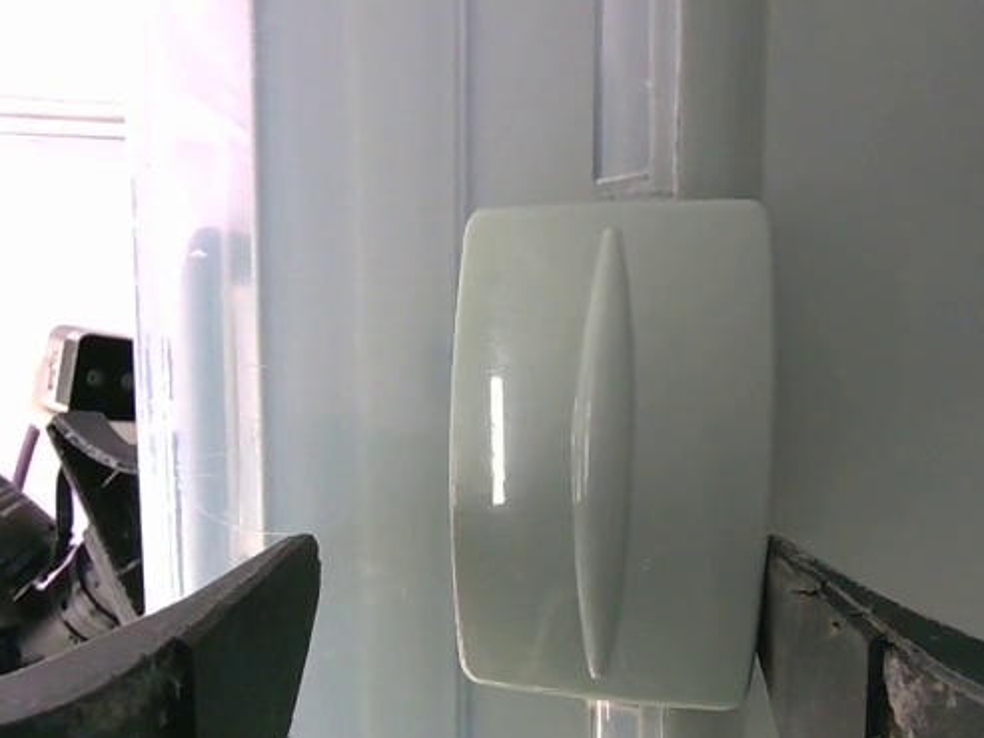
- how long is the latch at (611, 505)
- Based on the photo, the length of the latch at (611, 505) is estimated at 3.3 in.
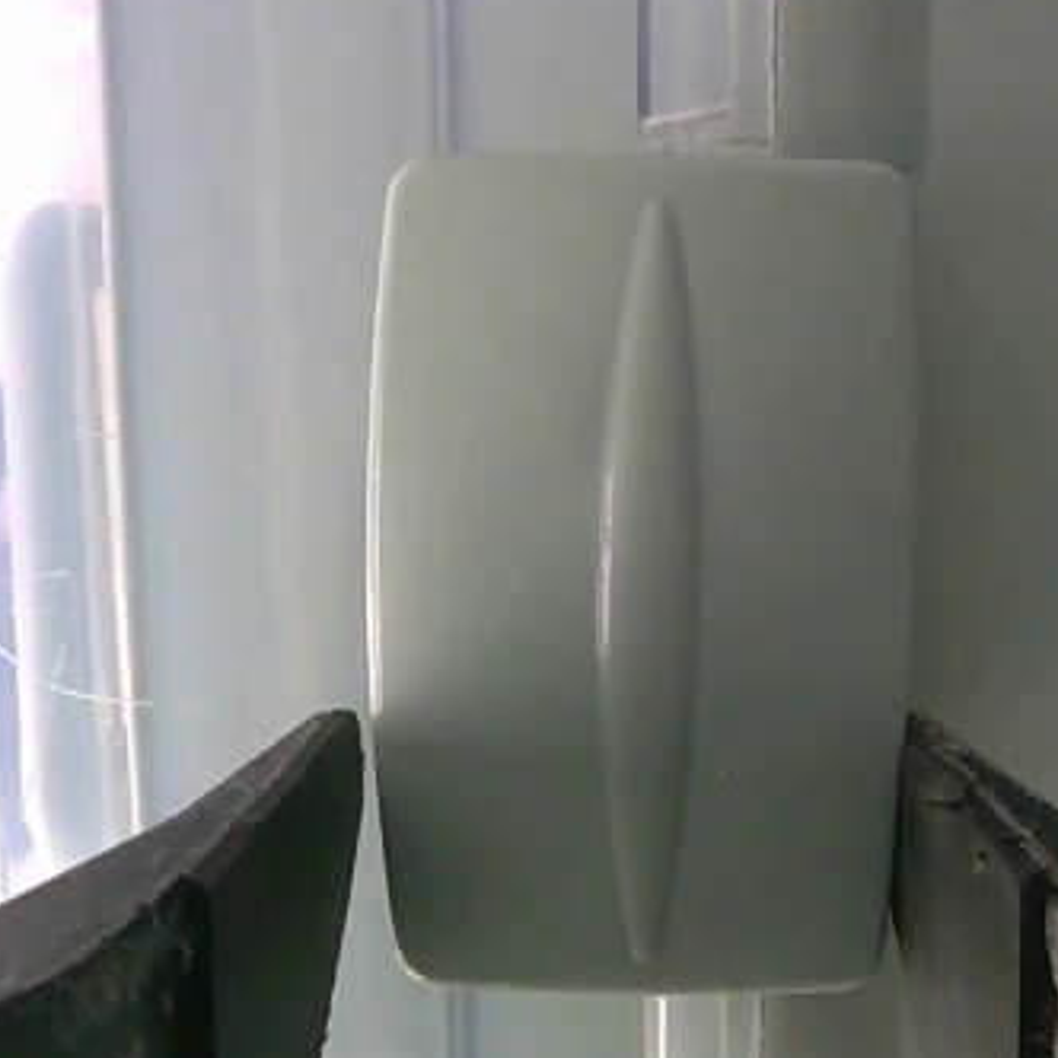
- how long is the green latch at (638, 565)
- Based on the photo, the length of the green latch at (638, 565) is estimated at 3.5 in.
